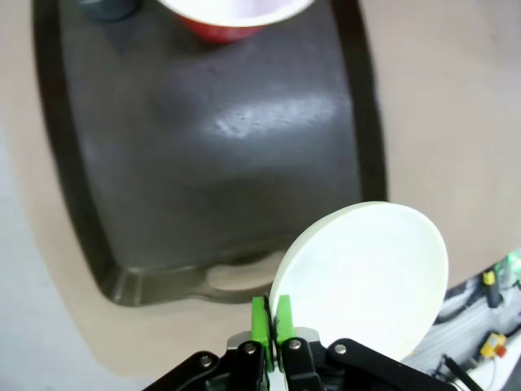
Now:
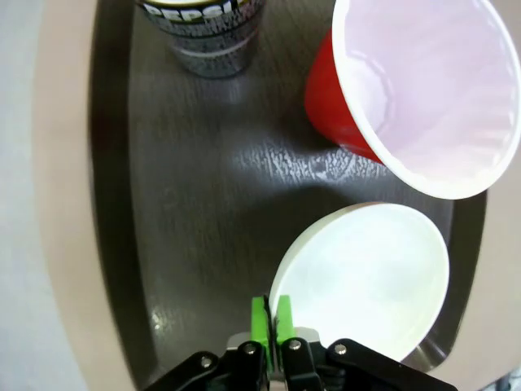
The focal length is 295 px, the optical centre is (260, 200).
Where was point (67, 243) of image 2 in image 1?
[30, 172]
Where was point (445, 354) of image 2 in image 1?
hidden
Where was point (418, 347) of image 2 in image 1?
hidden
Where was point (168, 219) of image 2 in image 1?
[100, 130]
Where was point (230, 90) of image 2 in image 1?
[131, 25]
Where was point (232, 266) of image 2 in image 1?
[153, 158]
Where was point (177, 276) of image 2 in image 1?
[112, 176]
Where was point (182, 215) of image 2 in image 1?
[109, 124]
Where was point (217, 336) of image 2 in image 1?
[155, 227]
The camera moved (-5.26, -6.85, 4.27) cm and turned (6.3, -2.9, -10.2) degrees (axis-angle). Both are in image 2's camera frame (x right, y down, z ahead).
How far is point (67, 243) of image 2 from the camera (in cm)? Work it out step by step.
In image 1: (30, 172)
Lens distortion: too large to triangulate
Depth by eye ≈ 18.4 cm
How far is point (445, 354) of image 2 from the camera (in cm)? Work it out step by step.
In image 1: hidden, so can't triangulate
Depth by eye ≈ 21.6 cm
